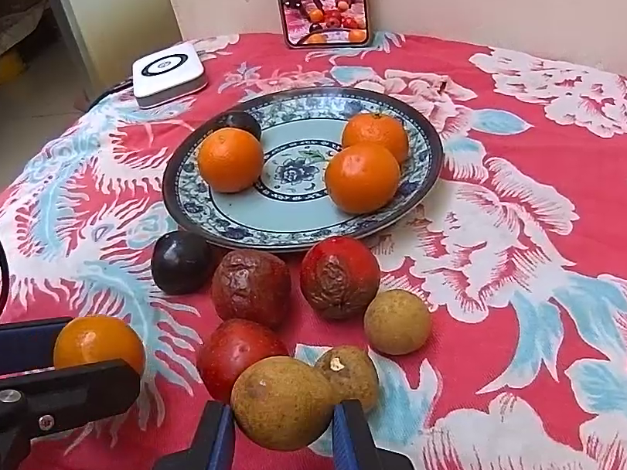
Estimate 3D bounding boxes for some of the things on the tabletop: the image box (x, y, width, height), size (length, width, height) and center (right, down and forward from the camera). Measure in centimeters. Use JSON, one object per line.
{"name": "red fruit", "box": [299, 237, 81, 83], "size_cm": [2.9, 2.3, 2.8], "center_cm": [1.1, 2.0, 18.0]}

